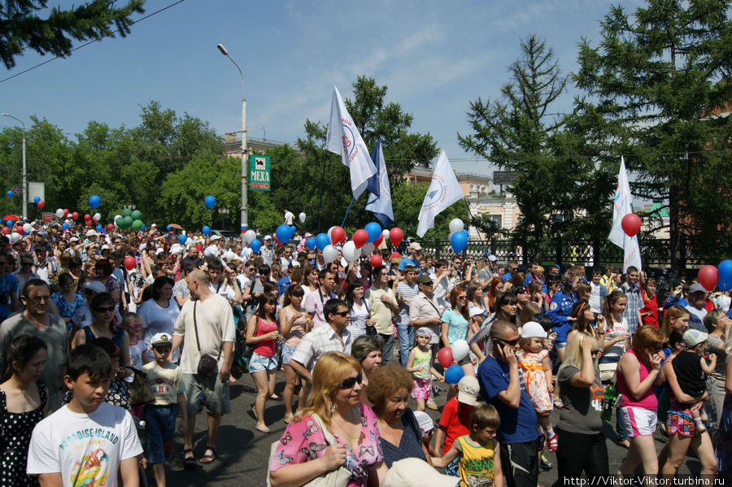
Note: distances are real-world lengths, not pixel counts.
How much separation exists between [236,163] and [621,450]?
5050 centimetres

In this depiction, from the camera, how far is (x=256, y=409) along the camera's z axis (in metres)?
6.21

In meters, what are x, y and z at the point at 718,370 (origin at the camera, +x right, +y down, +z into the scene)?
(3.59, 1.29, 5.37)

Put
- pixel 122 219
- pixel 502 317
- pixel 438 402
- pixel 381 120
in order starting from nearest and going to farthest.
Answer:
pixel 502 317
pixel 438 402
pixel 122 219
pixel 381 120

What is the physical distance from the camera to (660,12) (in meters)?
18.6

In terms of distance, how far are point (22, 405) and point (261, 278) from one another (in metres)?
5.66

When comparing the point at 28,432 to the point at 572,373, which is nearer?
the point at 28,432

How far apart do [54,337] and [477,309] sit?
4.95m

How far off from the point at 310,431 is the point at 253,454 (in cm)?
326

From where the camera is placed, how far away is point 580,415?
13.5ft

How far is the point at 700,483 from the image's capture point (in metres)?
4.52

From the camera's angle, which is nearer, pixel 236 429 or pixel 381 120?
pixel 236 429

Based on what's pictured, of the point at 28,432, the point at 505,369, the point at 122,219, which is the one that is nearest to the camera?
the point at 28,432

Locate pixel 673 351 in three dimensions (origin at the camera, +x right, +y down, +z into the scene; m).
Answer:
(2.94, 1.03, 5.05)

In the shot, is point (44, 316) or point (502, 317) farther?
point (502, 317)

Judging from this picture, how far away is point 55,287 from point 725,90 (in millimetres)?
19916

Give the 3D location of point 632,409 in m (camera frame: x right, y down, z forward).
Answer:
(2.17, 1.35, 4.29)

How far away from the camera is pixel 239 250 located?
624 inches

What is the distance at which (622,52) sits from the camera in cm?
1848

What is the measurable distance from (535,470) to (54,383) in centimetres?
366

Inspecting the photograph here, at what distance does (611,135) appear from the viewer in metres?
18.8

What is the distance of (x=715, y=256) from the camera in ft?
57.4

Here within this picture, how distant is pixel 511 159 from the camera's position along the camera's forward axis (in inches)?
842
